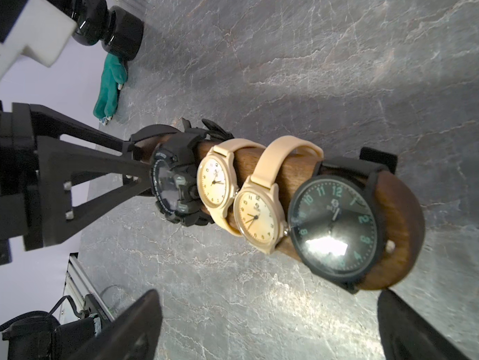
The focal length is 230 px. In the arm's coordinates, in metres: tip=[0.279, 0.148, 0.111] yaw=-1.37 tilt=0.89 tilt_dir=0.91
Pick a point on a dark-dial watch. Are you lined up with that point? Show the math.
Dark-dial watch: pixel (332, 222)
Going straight down, the gripper lands at: (352, 266)
Error right in the image ≈ 0.024 m (measured parallel to the ground, though from here the point appears left of the landing spot)
Error up in the image ≈ 0.032 m
Image right, in the arm's axes = (cos(yaw), sin(yaw)) = (cos(-1.37), sin(-1.37)) = (0.199, -0.980)
Image up, in the arm's axes = (-sin(yaw), cos(yaw)) = (0.980, 0.199)
Move = error right * image right + error up * image up = 0.024 * (0.199, -0.980) + 0.032 * (0.980, 0.199) = (0.036, -0.017) m
New position = tip + move = (0.279, 0.148) + (0.036, -0.017) = (0.315, 0.131) m
Distance to move = sqrt(0.036^2 + (-0.017)^2) = 0.040 m
Lined up (within 0.02 m)? 0.040 >= 0.02, so no
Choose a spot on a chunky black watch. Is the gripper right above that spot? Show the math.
Chunky black watch: pixel (171, 187)
Going straight down, the gripper lands at: (352, 266)
Error right in the image ≈ -0.090 m
Error up in the image ≈ 0.051 m
Image right, in the arm's axes = (cos(yaw), sin(yaw)) = (cos(-1.37), sin(-1.37)) = (0.199, -0.980)
Image up, in the arm's axes = (-sin(yaw), cos(yaw)) = (0.980, 0.199)
Move = error right * image right + error up * image up = -0.090 * (0.199, -0.980) + 0.051 * (0.980, 0.199) = (0.032, 0.098) m
New position = tip + move = (0.279, 0.148) + (0.032, 0.098) = (0.311, 0.246) m
Distance to move = sqrt(0.032^2 + 0.098^2) = 0.103 m
Lined up (within 0.02 m)? 0.103 >= 0.02, so no
